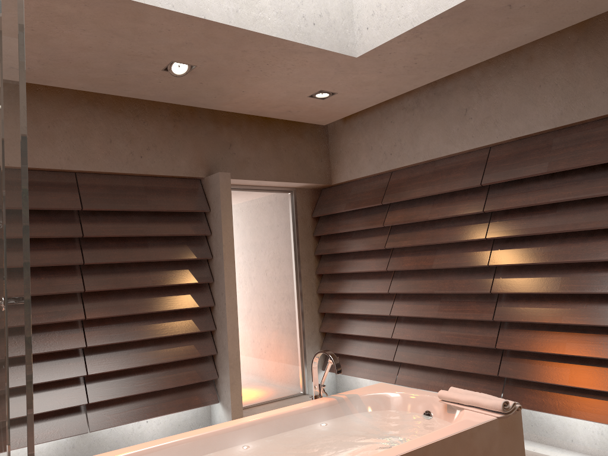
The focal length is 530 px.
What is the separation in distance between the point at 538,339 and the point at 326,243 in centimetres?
225

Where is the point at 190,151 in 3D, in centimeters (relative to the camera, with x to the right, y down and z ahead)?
(-92, -62, 428)

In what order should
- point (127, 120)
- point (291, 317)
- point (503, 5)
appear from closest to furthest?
1. point (503, 5)
2. point (127, 120)
3. point (291, 317)

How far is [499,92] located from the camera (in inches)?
145

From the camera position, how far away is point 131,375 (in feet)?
12.5

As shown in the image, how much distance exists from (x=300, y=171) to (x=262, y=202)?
0.46 metres

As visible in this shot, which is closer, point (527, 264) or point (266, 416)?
point (266, 416)

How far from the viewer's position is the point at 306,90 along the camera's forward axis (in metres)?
3.85

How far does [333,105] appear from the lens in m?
4.27

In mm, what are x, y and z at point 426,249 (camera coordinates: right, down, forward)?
(977, 174, 4217)

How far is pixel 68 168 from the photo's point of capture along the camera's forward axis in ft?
12.2

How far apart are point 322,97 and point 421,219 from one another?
1223 mm

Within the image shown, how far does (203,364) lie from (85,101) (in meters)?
2.17

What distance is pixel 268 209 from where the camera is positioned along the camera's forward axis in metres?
5.02

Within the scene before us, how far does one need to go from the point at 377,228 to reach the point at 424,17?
2.15m

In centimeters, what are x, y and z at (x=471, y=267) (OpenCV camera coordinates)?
(124, 29, 390)

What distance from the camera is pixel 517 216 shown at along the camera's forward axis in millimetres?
3571

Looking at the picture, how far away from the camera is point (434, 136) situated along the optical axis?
413 centimetres

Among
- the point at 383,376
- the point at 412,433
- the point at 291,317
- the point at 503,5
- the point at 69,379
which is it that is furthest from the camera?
the point at 291,317

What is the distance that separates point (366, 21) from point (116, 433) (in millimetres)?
3311

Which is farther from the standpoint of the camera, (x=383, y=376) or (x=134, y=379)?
(x=383, y=376)

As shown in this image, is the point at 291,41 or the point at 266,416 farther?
the point at 291,41

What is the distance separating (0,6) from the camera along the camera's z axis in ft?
3.12
